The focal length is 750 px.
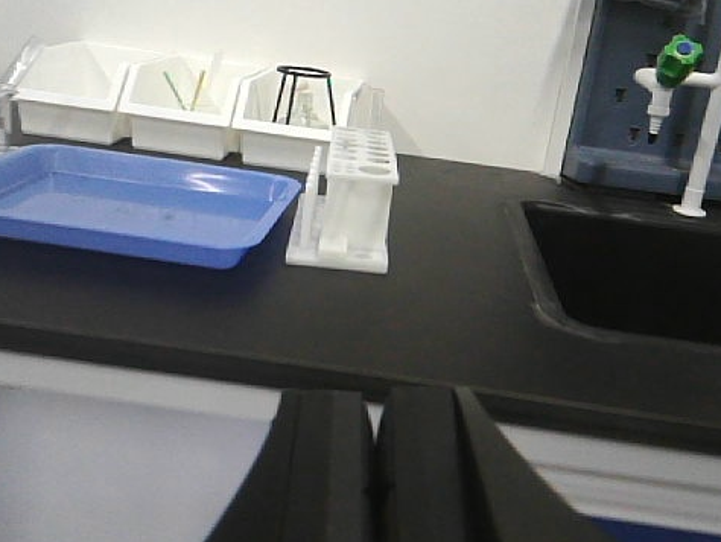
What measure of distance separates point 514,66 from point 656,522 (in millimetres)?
795

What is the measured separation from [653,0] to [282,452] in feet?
3.675

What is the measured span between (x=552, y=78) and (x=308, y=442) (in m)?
1.176

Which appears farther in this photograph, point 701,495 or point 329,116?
point 329,116

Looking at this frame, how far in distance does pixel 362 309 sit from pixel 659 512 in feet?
0.917

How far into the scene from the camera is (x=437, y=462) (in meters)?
0.101

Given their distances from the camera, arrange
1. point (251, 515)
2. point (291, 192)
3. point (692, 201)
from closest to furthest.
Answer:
1. point (251, 515)
2. point (291, 192)
3. point (692, 201)

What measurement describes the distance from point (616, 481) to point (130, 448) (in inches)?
27.39

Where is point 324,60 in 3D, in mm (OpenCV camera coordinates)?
(-59, -344, 1210)

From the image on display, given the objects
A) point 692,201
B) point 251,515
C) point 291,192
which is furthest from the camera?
point 692,201

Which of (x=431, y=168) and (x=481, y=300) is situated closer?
(x=481, y=300)

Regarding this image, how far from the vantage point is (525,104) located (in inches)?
47.42

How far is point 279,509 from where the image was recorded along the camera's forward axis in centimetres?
9.0

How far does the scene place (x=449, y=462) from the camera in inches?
4.00

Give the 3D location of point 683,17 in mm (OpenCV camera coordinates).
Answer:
(482, -379, 1106)

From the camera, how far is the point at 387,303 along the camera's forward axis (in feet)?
2.151

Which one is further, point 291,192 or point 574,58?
point 574,58

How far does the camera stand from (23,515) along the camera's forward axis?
1.093 meters

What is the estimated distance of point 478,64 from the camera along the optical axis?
46.85 inches

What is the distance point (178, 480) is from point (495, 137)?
717 millimetres

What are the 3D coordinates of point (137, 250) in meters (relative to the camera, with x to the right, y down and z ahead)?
(-0.201, -0.019, 0.679)

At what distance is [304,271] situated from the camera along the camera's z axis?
2.308 ft

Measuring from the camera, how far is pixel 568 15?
1152 millimetres
